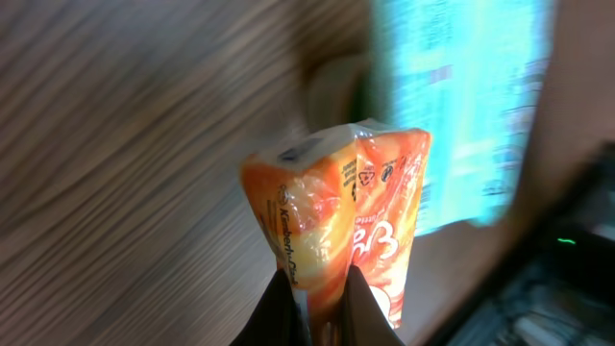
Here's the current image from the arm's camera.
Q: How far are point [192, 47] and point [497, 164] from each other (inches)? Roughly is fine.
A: Somewhere around 7 inches.
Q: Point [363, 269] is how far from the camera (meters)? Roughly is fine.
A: The depth is 0.10 meters.
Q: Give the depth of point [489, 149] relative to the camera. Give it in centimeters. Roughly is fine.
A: About 14 centimeters from the camera.
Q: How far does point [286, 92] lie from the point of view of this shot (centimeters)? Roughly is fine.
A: Point [286, 92] sits about 20 centimeters away.
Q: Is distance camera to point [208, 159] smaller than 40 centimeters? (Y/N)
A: Y
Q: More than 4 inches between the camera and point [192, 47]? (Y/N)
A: Y
